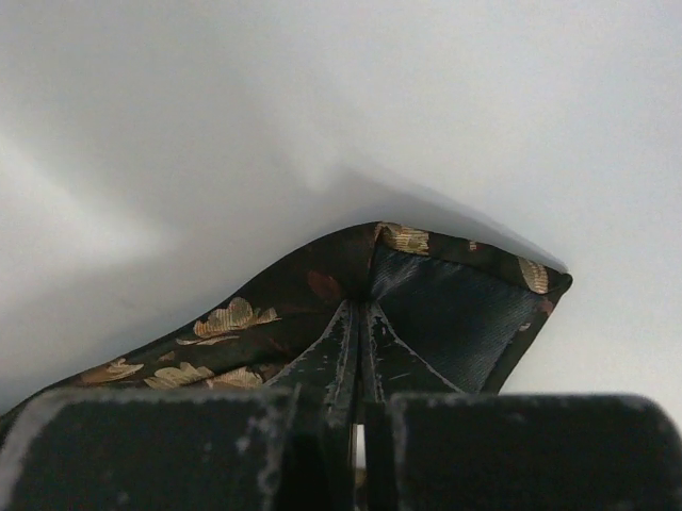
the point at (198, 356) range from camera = 177 mm.
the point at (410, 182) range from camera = 131 mm.
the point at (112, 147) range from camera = 152 mm.
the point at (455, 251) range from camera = 134 mm.
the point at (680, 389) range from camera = 137 mm.
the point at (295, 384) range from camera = 82 mm.
